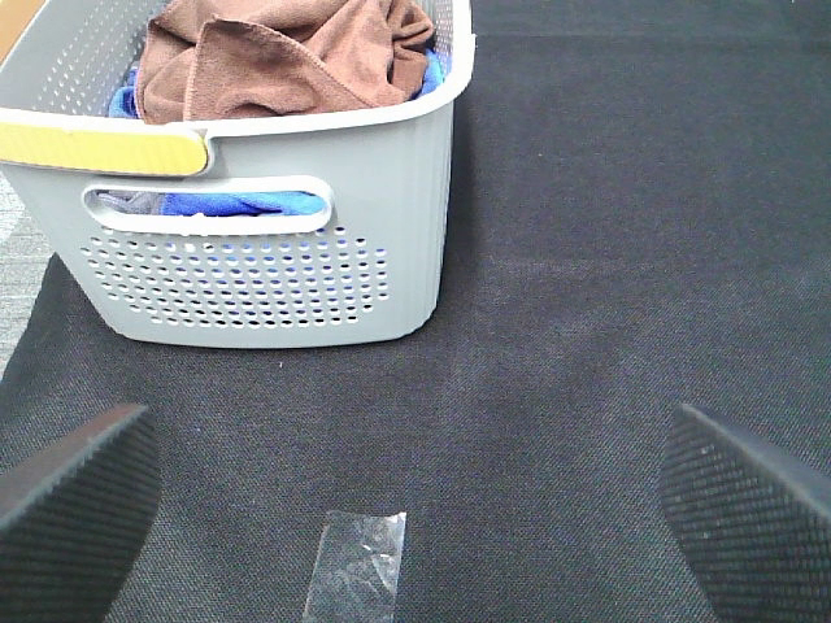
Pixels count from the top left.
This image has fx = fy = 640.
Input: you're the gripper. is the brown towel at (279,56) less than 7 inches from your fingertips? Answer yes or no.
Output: no
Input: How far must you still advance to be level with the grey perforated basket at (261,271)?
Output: 236 millimeters
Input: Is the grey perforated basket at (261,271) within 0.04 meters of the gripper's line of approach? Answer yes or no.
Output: no
